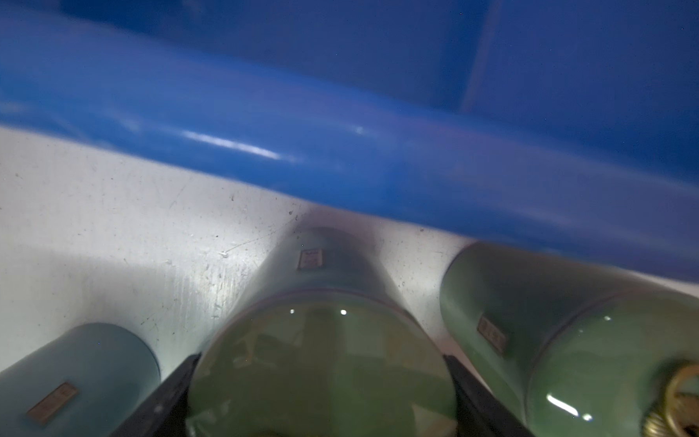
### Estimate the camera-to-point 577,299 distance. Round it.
11 centimeters

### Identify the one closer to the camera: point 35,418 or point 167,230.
point 35,418

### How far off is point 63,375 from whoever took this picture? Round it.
13 centimeters

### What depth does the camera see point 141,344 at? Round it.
17 centimeters

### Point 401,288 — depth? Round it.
18 centimeters

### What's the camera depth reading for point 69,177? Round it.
15 centimeters

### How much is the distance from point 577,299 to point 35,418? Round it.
24 centimeters

